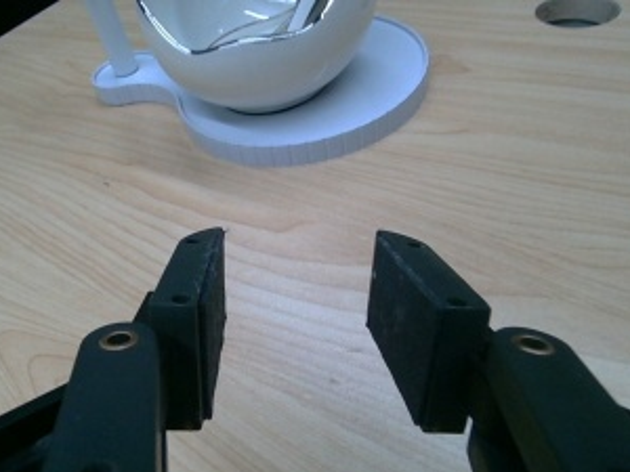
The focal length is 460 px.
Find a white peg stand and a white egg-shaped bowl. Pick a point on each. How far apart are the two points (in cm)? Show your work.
White peg stand: pixel (366, 103), depth ≈ 26.6 cm
White egg-shaped bowl: pixel (255, 74), depth ≈ 23.4 cm
Gap across the image ≈ 6.5 cm
Depth gap = 26.6 - 23.4 = 3.2 cm
Straight-line distance = sqrt(gap across the image^2 + depth gap^2) = sqrt(6.5^2 + 3.2^2) = 7.2 cm
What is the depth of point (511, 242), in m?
0.20
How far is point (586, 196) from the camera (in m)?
0.21
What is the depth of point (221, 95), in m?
0.25
